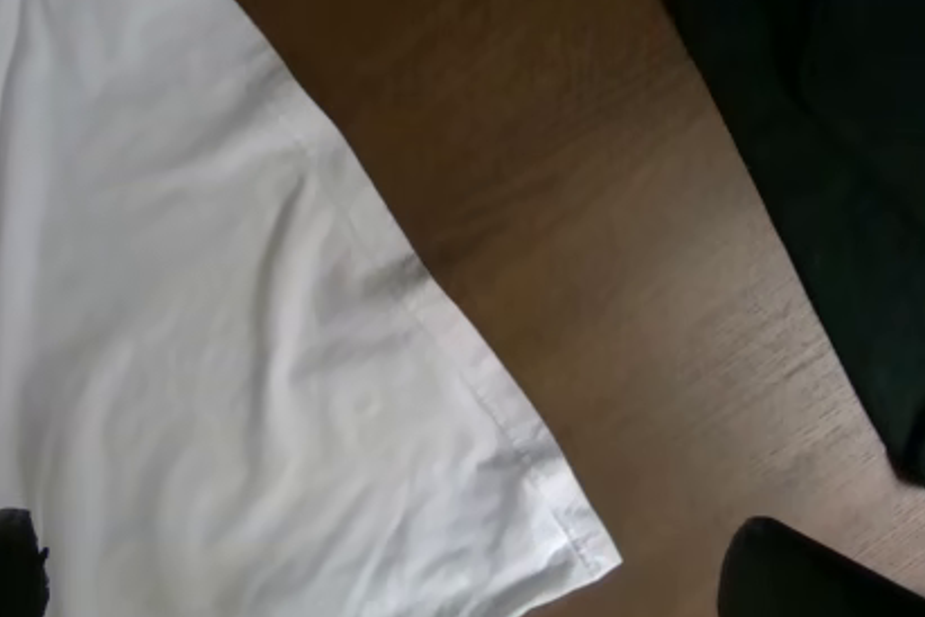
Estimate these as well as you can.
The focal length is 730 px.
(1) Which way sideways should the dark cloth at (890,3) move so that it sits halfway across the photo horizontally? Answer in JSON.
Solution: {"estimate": "left"}
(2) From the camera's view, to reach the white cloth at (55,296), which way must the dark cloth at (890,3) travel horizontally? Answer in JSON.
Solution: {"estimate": "left"}
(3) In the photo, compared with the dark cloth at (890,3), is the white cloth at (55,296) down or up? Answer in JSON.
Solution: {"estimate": "down"}
